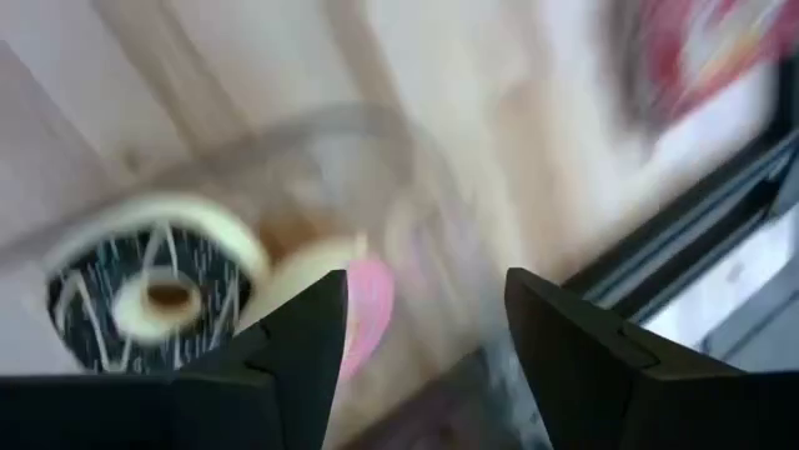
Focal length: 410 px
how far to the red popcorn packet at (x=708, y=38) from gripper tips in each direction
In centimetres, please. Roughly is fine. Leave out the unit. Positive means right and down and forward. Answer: 19, -8, 19
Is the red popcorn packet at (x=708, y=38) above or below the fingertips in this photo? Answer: above
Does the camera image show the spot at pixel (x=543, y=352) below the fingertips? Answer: yes
